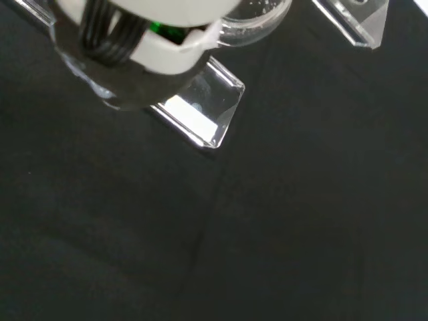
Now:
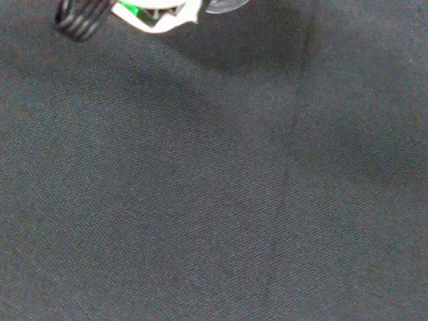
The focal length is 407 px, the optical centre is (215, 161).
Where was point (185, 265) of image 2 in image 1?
out of view
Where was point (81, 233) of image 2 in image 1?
out of view
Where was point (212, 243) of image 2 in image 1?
out of view
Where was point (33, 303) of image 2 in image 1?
out of view
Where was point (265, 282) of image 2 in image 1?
out of view
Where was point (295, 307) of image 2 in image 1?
out of view
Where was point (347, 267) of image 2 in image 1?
out of view
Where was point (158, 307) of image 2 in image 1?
out of view
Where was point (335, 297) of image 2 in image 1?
out of view
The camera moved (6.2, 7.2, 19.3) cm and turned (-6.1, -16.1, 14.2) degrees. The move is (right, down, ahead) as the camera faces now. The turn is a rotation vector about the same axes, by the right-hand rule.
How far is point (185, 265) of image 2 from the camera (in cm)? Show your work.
In image 1: out of view, so can't triangulate
Depth by eye ≈ 12.5 cm
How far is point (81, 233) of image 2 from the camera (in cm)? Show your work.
In image 1: out of view, so can't triangulate
Depth by eye ≈ 12.0 cm
